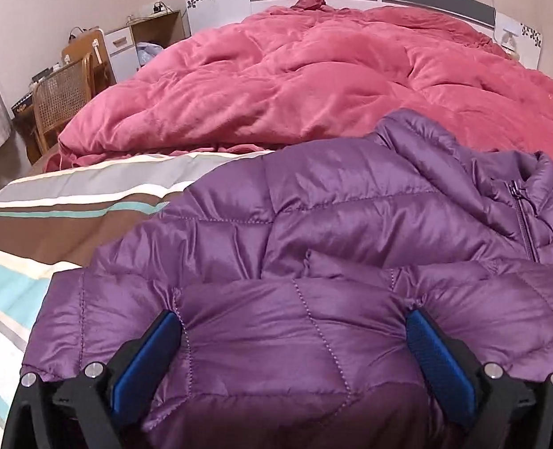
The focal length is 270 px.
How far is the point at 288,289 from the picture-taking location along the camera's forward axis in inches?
4.04

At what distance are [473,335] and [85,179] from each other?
1.129ft

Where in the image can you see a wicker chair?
(60, 96)

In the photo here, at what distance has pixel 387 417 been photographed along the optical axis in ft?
0.22

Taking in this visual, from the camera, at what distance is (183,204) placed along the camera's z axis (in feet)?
0.48

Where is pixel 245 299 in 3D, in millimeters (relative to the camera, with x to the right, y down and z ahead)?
(-12, 29, 103)

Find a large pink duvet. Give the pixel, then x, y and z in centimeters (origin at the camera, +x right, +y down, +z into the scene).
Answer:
[336,73], at (8.5, -22.5, 35.1)

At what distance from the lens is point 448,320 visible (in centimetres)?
9.2

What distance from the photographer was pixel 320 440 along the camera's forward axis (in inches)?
2.50

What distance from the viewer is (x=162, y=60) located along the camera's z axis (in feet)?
1.78

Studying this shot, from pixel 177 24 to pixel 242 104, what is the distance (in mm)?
2301

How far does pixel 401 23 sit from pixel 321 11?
1.572 feet

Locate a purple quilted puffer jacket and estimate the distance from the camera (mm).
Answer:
(336,216), 123 mm

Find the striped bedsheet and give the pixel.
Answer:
[25, 260]

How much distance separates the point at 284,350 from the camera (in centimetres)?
8.8

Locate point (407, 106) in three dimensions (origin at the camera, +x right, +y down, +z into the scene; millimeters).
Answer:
(175, -163, 313)

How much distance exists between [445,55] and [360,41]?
0.639ft

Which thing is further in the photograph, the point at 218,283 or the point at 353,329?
the point at 218,283

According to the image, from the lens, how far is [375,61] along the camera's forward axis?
0.43 meters

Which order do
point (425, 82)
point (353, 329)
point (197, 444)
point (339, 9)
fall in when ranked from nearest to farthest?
point (197, 444)
point (353, 329)
point (425, 82)
point (339, 9)

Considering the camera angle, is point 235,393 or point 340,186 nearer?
point 235,393
